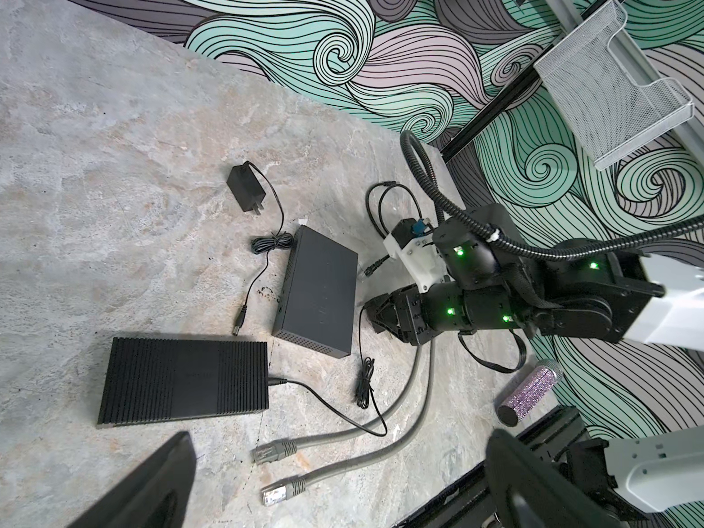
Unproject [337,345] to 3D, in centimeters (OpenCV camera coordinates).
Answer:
(-2.0, 9.8, 38.7)

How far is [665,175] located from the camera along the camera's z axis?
0.632m

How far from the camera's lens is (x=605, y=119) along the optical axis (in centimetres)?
63.3

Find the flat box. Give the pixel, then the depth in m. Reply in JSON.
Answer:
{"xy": [184, 382], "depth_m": 0.270}

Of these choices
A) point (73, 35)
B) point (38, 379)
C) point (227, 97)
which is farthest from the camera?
point (227, 97)

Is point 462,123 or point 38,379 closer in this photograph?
point 38,379

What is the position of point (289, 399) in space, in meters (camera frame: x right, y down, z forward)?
(-0.073, 0.147, 0.346)

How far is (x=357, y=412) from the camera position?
390 millimetres

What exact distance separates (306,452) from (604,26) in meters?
0.909

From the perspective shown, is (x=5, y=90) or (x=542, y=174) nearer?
(x=5, y=90)

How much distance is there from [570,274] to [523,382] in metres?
0.435

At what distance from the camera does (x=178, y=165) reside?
1.299ft

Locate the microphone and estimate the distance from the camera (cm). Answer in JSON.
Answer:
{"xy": [527, 398], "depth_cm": 56.6}

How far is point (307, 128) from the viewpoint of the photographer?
60.0cm

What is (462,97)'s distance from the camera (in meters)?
0.838

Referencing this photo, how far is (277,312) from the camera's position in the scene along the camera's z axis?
377mm

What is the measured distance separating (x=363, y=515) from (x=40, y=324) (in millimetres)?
366

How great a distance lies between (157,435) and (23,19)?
492 millimetres

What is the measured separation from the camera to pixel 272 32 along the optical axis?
0.557 metres
